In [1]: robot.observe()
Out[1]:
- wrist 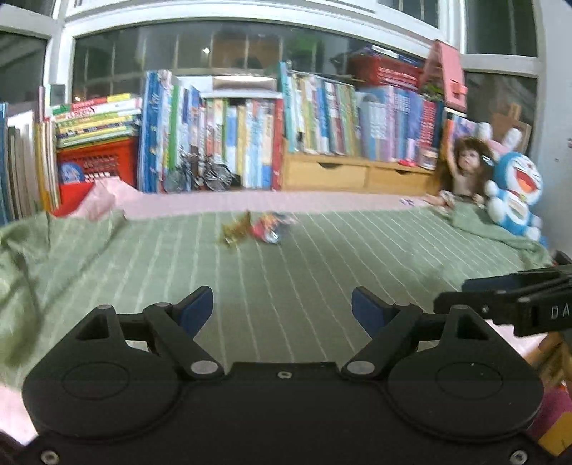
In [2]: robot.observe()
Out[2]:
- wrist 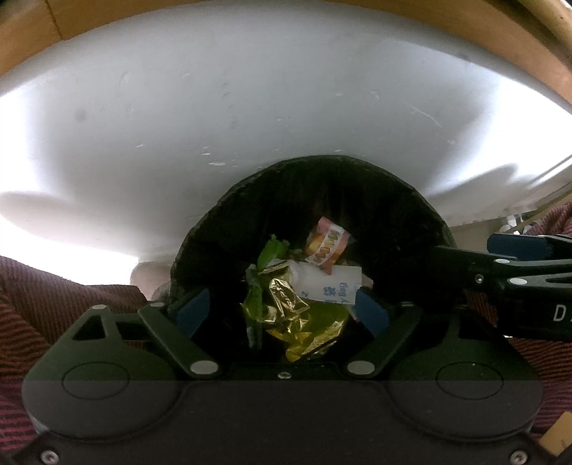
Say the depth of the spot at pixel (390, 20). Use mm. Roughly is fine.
111 mm
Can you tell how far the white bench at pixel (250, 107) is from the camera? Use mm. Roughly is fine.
174 mm
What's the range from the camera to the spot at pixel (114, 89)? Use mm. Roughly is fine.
127 mm
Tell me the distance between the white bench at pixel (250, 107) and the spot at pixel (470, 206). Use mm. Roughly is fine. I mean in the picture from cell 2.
533 mm
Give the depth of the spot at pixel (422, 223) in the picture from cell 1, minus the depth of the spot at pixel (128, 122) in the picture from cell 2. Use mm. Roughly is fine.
380 mm
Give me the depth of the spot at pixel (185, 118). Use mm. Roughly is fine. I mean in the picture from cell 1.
563 mm
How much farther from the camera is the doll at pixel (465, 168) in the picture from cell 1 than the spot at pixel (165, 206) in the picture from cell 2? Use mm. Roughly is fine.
330 mm
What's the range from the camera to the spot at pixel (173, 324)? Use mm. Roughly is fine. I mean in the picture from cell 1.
79 mm
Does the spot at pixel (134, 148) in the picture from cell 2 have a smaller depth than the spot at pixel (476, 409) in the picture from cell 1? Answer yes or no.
No
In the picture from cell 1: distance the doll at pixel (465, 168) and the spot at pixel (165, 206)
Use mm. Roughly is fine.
774 mm
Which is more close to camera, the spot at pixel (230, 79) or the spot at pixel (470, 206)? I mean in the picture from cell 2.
The spot at pixel (230, 79)
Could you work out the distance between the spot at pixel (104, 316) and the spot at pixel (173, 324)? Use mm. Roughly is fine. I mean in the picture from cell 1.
27 mm
